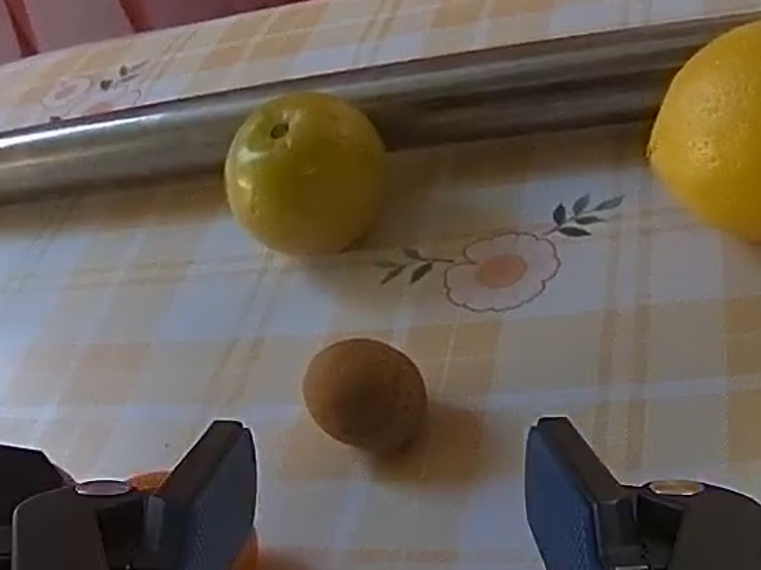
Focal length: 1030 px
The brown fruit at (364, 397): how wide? 3.1 centimetres
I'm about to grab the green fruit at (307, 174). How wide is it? 4.8 centimetres
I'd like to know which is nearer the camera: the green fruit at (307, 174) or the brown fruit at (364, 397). The brown fruit
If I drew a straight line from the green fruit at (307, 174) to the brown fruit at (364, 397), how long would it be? 7.6 centimetres
